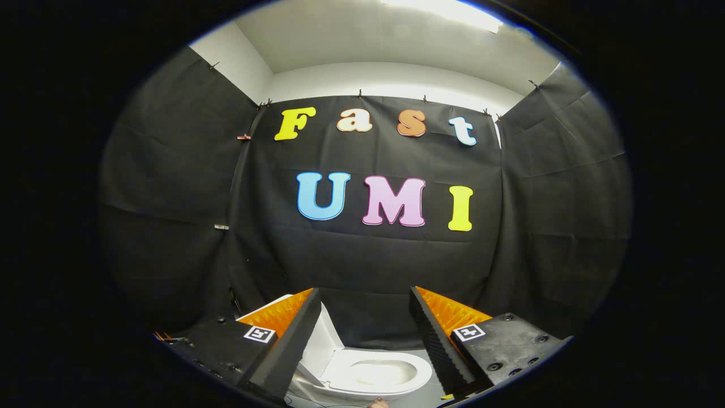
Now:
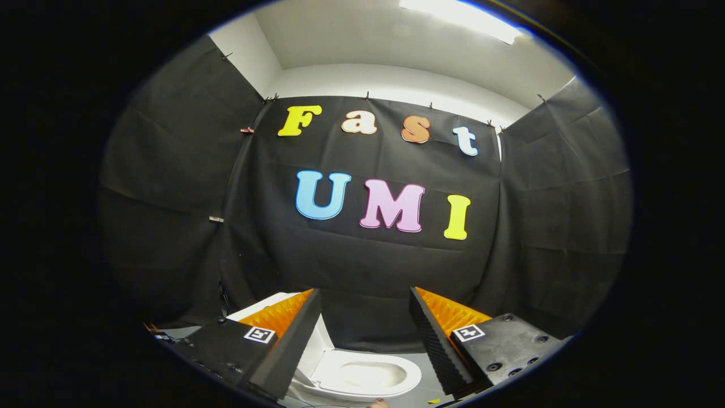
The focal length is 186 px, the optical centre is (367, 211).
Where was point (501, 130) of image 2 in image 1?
[498, 117]
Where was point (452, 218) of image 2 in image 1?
[455, 209]
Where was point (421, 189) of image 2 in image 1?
[422, 182]
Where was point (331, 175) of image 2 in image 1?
[330, 175]
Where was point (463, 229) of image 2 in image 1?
[467, 220]
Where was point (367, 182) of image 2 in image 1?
[366, 180]
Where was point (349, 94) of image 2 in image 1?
[341, 93]
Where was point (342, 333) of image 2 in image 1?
[352, 332]
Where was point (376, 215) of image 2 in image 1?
[379, 212]
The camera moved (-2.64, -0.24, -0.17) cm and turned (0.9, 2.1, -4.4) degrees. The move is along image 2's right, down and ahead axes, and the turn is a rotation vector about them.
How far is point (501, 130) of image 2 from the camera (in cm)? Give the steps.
Match in image 1: (498, 117)
Lens distortion: too large to triangulate
Depth ≈ 132.0 cm
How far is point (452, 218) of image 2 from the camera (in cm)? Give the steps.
Match in image 1: (455, 209)
Lens distortion: too large to triangulate
Depth ≈ 109.4 cm
